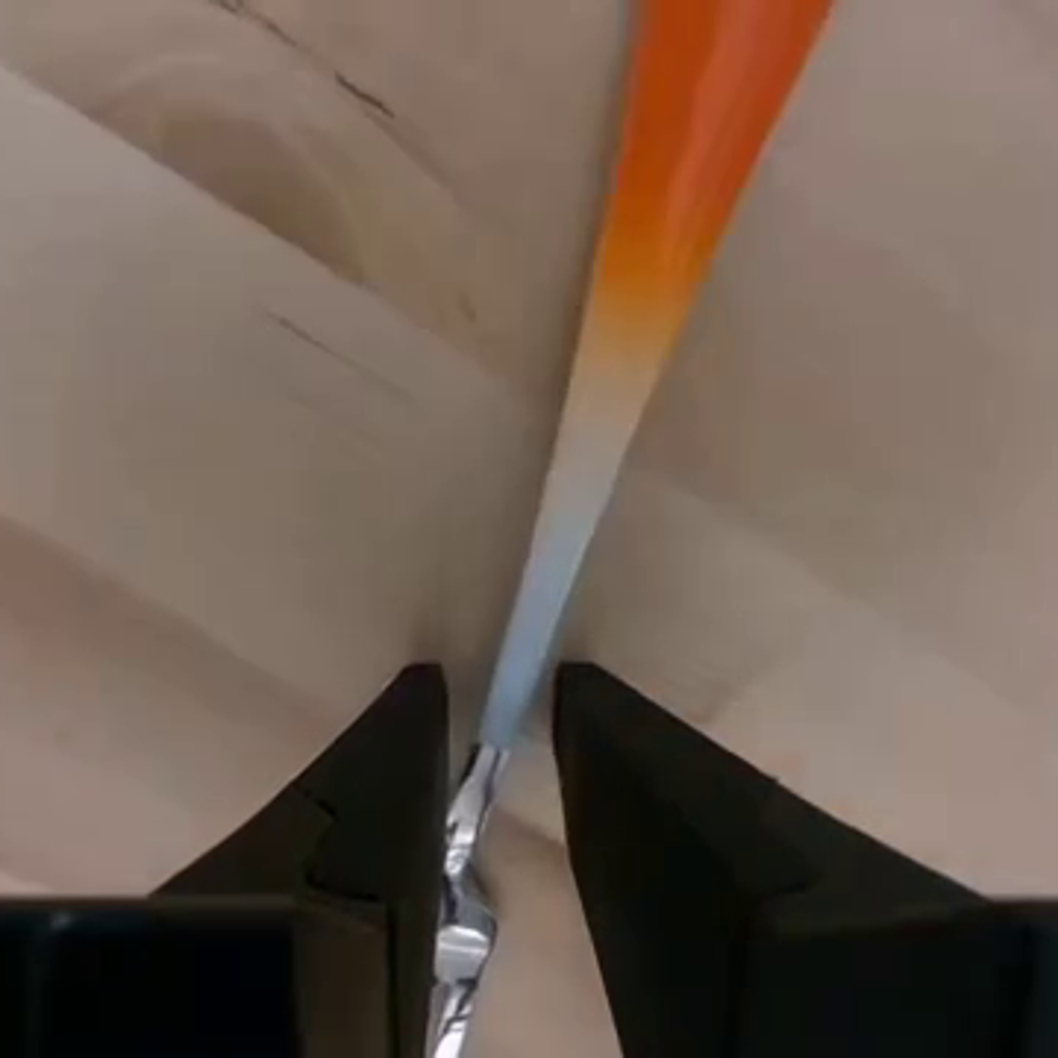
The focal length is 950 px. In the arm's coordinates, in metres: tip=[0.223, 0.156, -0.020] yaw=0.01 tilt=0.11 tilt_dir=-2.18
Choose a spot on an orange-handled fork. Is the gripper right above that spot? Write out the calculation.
Orange-handled fork: at (621, 351)
Going straight down, the gripper lands at: (513, 694)
Error right in the image ≈ 0.008 m
Error up in the image ≈ 0.042 m
Image right, in the arm's axes = (cos(yaw), sin(yaw)) = (cos(0.01), sin(0.01)) = (1.000, 0.010)
Image up, in the arm's axes = (-sin(yaw), cos(yaw)) = (-0.010, 1.000)
Move = error right × image right + error up × image up = 0.008 × (1.000, 0.010) + 0.042 × (-0.010, 1.000) = (0.008, 0.042) m
Goal = tip + move = (0.223, 0.156) + (0.008, 0.042) = (0.231, 0.198) m
Length of the move = √(0.008² + 0.042²) = 0.043 m
Lined up (within 0.02 m)? 0.043 ≥ 0.02, so no
